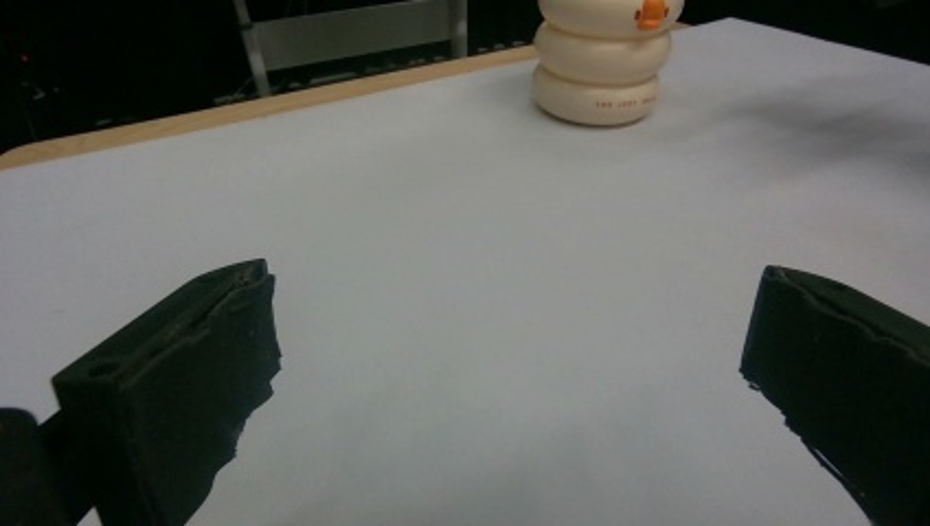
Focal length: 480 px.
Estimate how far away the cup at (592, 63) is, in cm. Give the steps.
True span ≈ 9.1 cm
Edge pixels: (538, 63), (663, 63)
Span in pixels = 663 − 538 = 125 px
Distance = focal length × true span ÷ span in pixels = 480 × 9.1 ÷ 125 = 34.9 cm
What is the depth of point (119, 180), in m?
0.314
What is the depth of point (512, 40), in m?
2.405
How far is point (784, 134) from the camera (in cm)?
36.0
